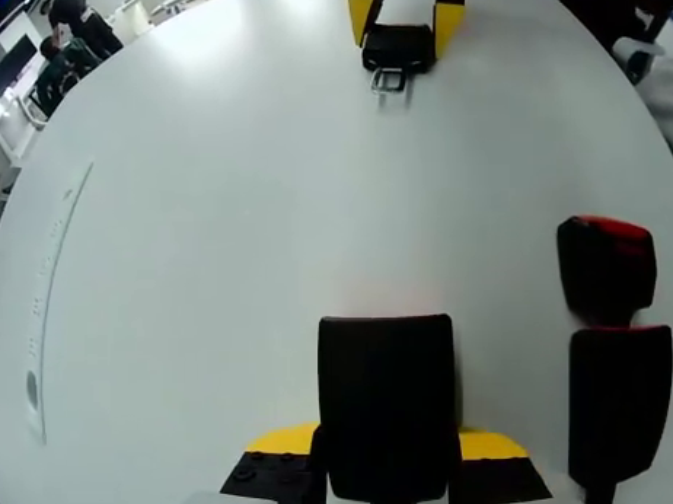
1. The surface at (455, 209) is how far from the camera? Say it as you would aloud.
fifteen centimetres
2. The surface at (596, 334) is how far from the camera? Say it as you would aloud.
nine centimetres
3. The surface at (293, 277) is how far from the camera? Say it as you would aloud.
fifteen centimetres
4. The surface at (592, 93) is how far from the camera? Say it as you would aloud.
sixteen centimetres
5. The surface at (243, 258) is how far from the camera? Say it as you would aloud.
sixteen centimetres
